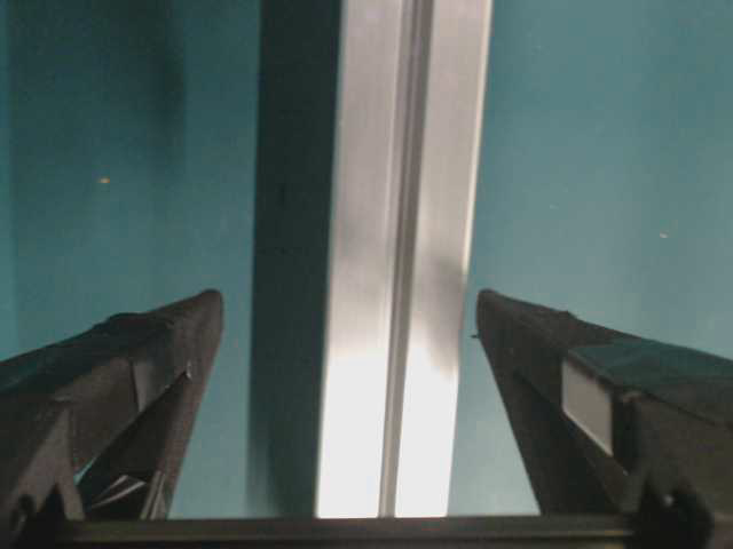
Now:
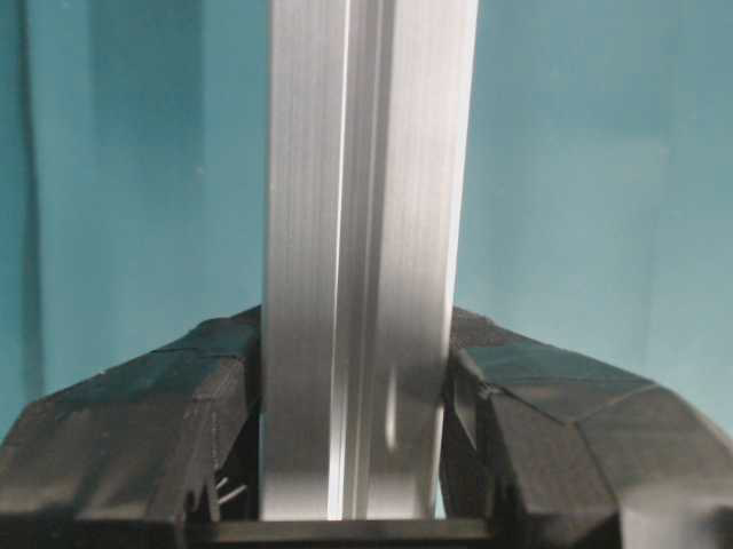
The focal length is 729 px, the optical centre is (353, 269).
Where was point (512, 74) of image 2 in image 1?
out of view
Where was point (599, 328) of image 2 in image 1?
out of view
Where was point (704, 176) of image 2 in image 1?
out of view
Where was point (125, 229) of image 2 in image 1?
out of view
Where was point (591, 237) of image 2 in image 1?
out of view
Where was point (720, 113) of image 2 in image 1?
out of view
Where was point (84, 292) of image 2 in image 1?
out of view
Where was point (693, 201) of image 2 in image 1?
out of view
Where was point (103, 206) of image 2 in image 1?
out of view
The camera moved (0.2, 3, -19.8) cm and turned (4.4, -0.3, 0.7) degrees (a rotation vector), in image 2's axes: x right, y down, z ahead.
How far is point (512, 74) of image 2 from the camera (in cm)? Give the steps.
Same point in image 1: out of view, so can't triangulate
Depth by eye: about 33.3 cm
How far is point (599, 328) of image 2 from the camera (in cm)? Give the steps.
Same point in image 1: out of view, so can't triangulate
Depth by eye: about 35.2 cm
